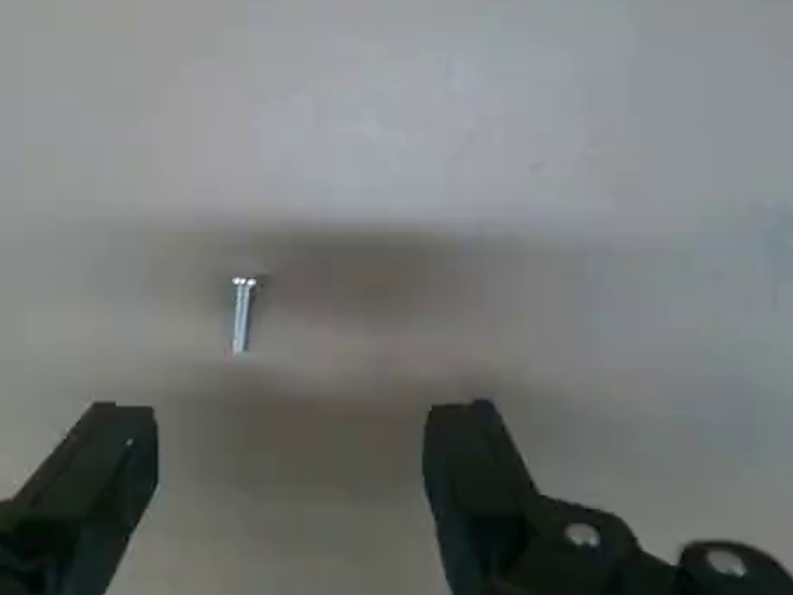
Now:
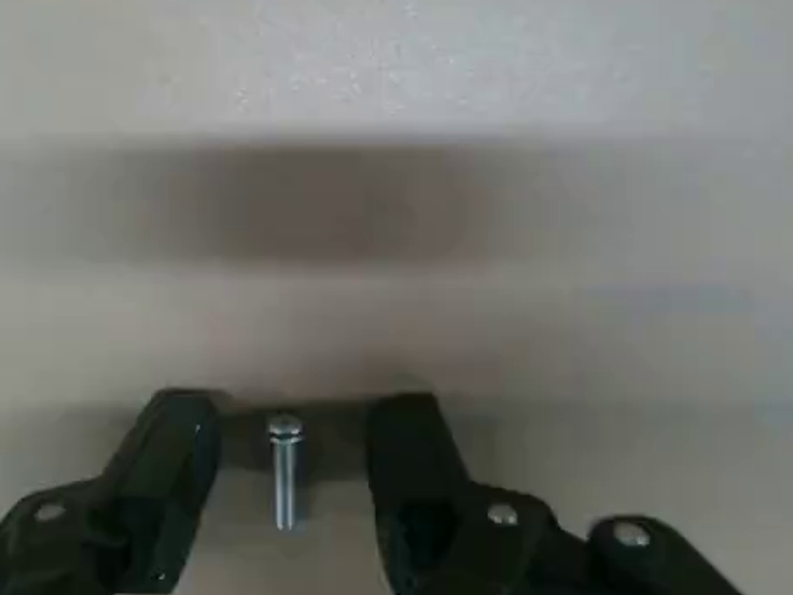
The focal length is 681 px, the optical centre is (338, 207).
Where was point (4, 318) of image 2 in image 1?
[66, 186]
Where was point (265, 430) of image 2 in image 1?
[231, 280]
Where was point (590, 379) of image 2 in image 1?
[453, 266]
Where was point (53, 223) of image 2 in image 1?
[107, 125]
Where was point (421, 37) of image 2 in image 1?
[360, 27]
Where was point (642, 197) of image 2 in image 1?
[496, 144]
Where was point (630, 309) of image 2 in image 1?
[483, 220]
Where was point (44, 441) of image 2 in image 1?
[81, 274]
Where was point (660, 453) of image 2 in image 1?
[498, 323]
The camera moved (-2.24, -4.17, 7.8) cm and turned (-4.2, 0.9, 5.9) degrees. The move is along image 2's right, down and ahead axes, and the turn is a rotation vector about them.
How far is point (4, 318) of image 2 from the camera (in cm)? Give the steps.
In image 1: (66, 186)
Lens distortion: small
Corrected for the turn = (66, 186) rotated by (4.2, -0.9, -5.9) degrees = (49, 165)
Disparity in y = 165 - 318 = -153 px
Pixels from centre = 165 - 207 = -42 px
Depth = (focal length × move down - pixels from centre × move ahead) / disparity = (681 × (-4.17) - (-42) × 7.8) / (-153) = (-2839.77 - (-327.6)) / (-153) = -2512.17 / (-153) = 16.4 cm
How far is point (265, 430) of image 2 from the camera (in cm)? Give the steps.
In image 1: (231, 280)
Lens distortion: small
Corrected for the turn = (231, 280) rotated by (4.2, -0.9, -5.9) degrees = (226, 241)
Disparity in y = 241 - 430 = -189 px
Pixels from centre = 241 - 207 = 34 px
Depth = (focal length × move down - pixels from centre × move ahead) / disparity = (681 × (-4.17) - 34 × 7.8) / (-189) = (-2839.77 - 265.2) / (-189) = -3104.97 / (-189) = 16.4 cm
